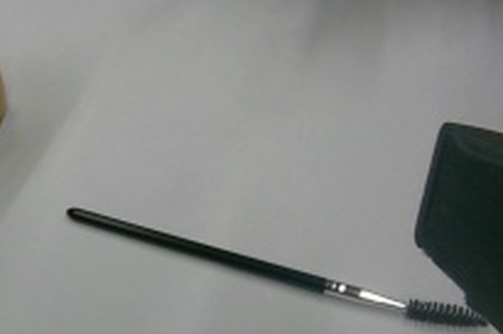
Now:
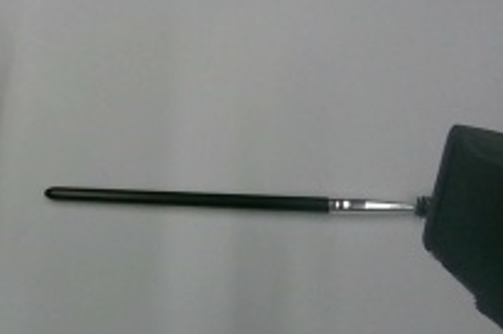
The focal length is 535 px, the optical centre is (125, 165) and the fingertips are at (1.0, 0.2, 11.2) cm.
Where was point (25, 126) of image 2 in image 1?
[68, 156]
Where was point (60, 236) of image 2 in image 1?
[69, 253]
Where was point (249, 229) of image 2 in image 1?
[249, 290]
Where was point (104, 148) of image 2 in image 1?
[132, 190]
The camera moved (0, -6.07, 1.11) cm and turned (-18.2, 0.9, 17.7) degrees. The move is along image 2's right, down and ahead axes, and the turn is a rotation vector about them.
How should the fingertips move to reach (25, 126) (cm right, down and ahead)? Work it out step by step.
Same point in image 1: (68, 156)
Lens distortion: small
Corrected for the turn = (68, 156) rotated by (18.2, -0.9, -17.7) degrees = (29, 3)
Parallax in y = 3 - 126 = -123 px
Pixels from centre = 3 - 165 = -162 px
Depth = (focal length * move down - pixels from centre * move ahead) / parallax = (535 * (-6.07) - (-162) * 1.11) / (-123) = (-3247.45 - (-179.82)) / (-123) = -3067.63 / (-123) = 24.9 cm
Right of the camera = (x - centre x) * depth / focal length = (25 - 125) * 24.9 / 535 = -4.7 cm
Down from the camera = (y - centre y) * depth / focal length = (126 - 165) * 24.9 / 535 = -1.8 cm
Offset = (right, down, depth) - fingertips = (-4.7, -1.8, 24.9) - (1.0, 0.2, 11.2) = (-5.7, -2.0, 13.7) cm
Would the fingertips close on that exact spot? no
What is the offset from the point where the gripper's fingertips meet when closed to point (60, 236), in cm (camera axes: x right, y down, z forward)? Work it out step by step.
Same point in image 1: (69, 253)
Lens distortion: small
Corrected for the turn = (69, 253) rotated by (18.2, -0.9, -17.7) degrees = (64, 99)
Parallax in y = 99 - 236 = -137 px
Pixels from centre = 99 - 165 = -66 px
Depth = (focal length * move down - pixels from centre * move ahead) / parallax = (535 * (-6.07) - (-66) * 1.11) / (-137) = (-3247.45 - (-73.26)) / (-137) = -3174.19 / (-137) = 23.2 cm
Right of the camera = (x - centre x) * depth / focal length = (60 - 125) * 23.2 / 535 = -2.8 cm
Down from the camera = (y - centre y) * depth / focal length = (236 - 165) * 23.2 / 535 = 3.1 cm
Offset = (right, down, depth) - fingertips = (-2.8, 3.1, 23.2) - (1.0, 0.2, 11.2) = (-3.8, 2.9, 12.0) cm
Would the fingertips close on that exact spot? no
